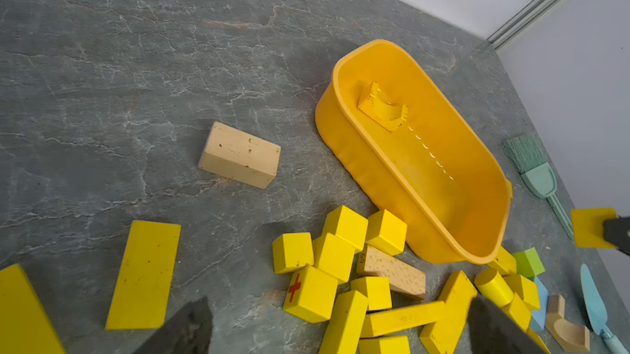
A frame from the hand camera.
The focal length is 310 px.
To get my fingers lined up with the yellow-orange tub near (358, 159), which way and how far do I move sideways? Give it in cm. 2.7 cm right.
How much more forward travel do the fingers need to be level with the yellow-orange tub near (358, 159)? Give it in cm. 20.6 cm.
